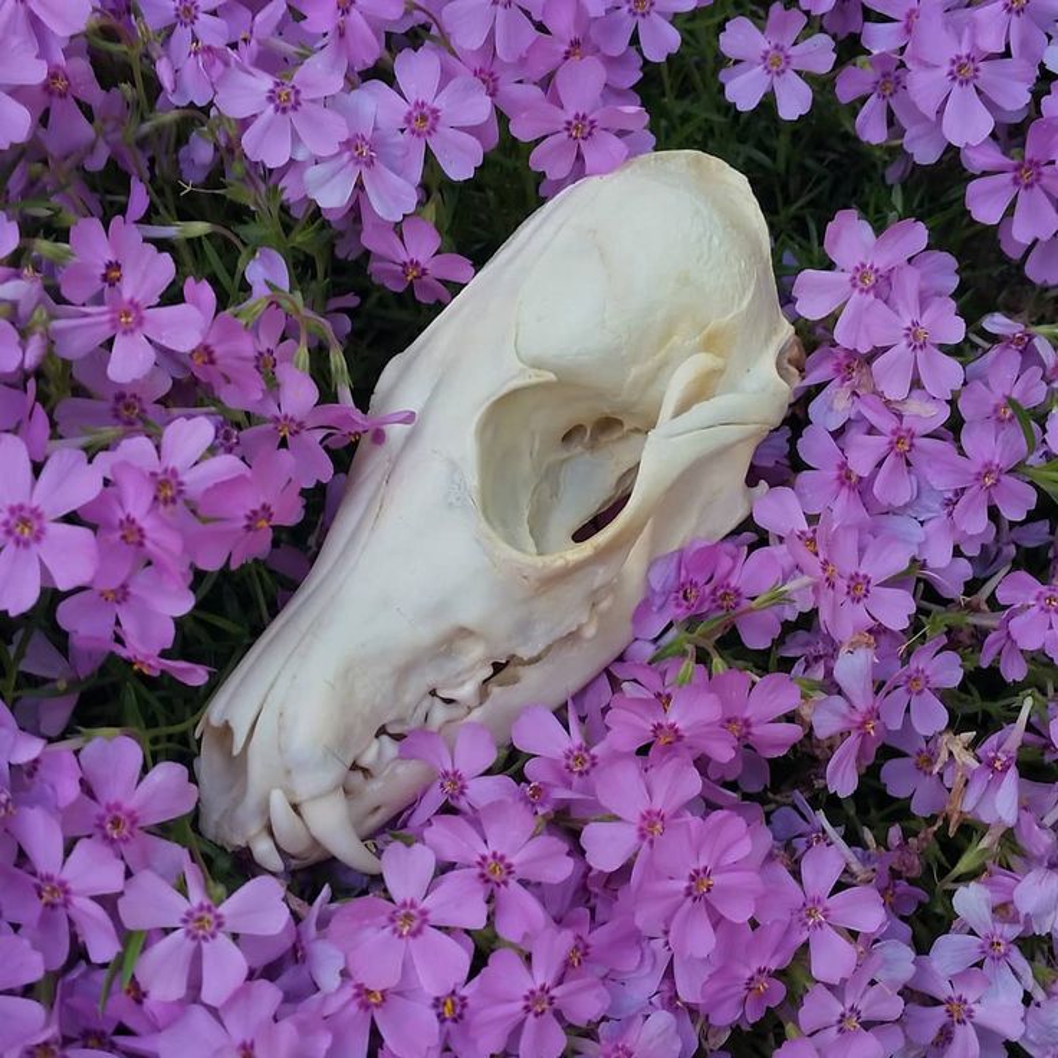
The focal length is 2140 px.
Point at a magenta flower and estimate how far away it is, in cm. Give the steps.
Pixel: (199, 932)
Opposite edges: (127, 927), (289, 917)
Apparent size = sqrt((289 - 127)**2 + (927 - 917)**2) = 162 px
Physical size ~ 2.2 cm
Distance from the camera = focal length * physical size / apparent size = 2140 * 2.2 / 162 = 29.1 cm
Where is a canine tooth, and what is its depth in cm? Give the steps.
Pixel: (338, 831)
Opposite edges: (312, 798), (371, 873)
Apparent size = sqrt((371 - 312)**2 + (873 - 798)**2) = 95 px
Physical size ~ 1.4 cm
Distance from the camera = focal length * physical size / apparent size = 2140 * 1.4 / 95 = 31.5 cm
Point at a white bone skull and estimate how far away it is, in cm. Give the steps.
Pixel: (509, 502)
Opposite edges: (250, 847), (751, 191)
Apparent size = sqrt((751 - 250)**2 + (847 - 191)**2) = 825 px
Physical size ~ 12.2 cm
Distance from the camera = focal length * physical size / apparent size = 2140 * 12.2 / 825 = 31.6 cm
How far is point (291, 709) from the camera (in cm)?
30.8
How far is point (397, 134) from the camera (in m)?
0.340
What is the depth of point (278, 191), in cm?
33.9
